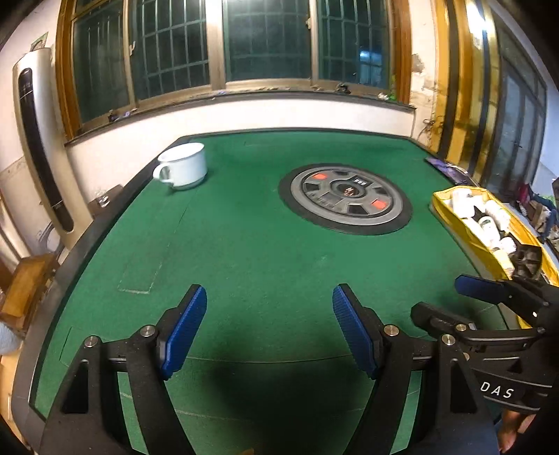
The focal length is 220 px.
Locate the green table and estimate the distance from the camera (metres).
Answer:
(245, 245), 0.251 metres

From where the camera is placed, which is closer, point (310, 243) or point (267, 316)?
point (267, 316)

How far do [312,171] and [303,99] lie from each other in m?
1.043

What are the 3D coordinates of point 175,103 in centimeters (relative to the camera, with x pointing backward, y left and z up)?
(-110.3, 58.6, 80.1)

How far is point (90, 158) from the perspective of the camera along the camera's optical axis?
3.851 ft

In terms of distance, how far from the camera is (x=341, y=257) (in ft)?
0.752

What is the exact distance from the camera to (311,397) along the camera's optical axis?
121 mm

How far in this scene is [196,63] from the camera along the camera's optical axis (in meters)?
1.098

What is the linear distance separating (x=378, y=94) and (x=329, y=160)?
126.4 cm

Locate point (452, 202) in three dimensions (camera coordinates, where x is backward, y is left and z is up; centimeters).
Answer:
(-28.2, -33.2, 5.0)

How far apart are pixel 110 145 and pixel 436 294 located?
70.27 inches

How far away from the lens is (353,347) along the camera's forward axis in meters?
0.078

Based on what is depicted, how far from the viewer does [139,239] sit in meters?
0.265

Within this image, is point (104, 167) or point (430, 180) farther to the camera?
point (104, 167)

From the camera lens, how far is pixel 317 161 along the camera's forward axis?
44.4cm

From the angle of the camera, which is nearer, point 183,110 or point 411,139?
point 411,139

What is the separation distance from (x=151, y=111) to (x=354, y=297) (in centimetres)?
152.4

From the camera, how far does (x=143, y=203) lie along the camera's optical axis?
1.121 ft

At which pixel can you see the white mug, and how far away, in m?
(182, 168), 0.332 m
